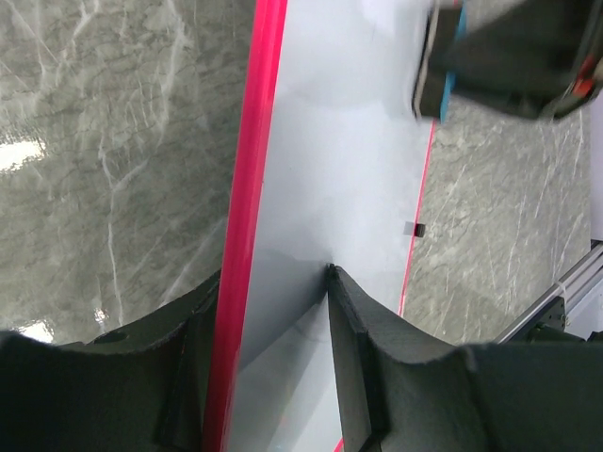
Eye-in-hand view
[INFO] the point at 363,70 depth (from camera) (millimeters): 156
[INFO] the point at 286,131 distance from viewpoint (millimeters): 106
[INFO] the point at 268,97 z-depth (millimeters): 87
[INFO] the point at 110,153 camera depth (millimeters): 234
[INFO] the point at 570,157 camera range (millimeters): 581
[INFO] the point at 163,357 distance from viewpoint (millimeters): 62
